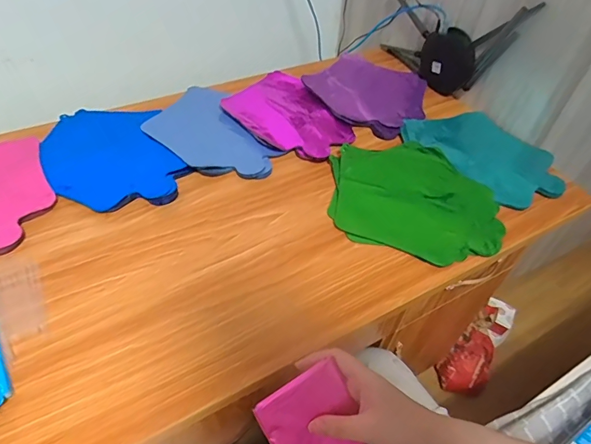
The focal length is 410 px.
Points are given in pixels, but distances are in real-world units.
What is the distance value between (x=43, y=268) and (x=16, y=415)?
0.577 ft

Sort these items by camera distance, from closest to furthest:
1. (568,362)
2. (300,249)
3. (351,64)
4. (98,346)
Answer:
(98,346)
(300,249)
(351,64)
(568,362)

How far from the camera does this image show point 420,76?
0.878 meters

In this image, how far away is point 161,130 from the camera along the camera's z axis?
2.287ft

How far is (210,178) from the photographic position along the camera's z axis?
2.121ft

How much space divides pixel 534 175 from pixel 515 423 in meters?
0.445

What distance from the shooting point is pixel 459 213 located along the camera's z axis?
2.002 ft

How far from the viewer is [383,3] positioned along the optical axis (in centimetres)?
91.5

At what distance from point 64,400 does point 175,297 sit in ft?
0.483

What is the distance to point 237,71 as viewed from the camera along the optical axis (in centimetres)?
115.3

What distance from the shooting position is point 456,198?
2.076ft

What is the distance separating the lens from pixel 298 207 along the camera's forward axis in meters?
0.617

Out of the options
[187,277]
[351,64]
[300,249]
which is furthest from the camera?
[351,64]

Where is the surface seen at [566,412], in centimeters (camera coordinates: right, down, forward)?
(51.0, 35.9, 76.0)

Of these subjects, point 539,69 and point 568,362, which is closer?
point 539,69

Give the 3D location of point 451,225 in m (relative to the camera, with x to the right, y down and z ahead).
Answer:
(0.226, 0.006, 0.593)

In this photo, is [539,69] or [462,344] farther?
[462,344]

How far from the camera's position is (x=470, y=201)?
0.631 m

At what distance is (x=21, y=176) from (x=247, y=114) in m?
0.362

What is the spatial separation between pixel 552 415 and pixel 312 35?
3.220 feet

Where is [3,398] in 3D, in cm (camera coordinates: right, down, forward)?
(-28.4, 17.2, 40.5)

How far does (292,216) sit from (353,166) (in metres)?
0.131
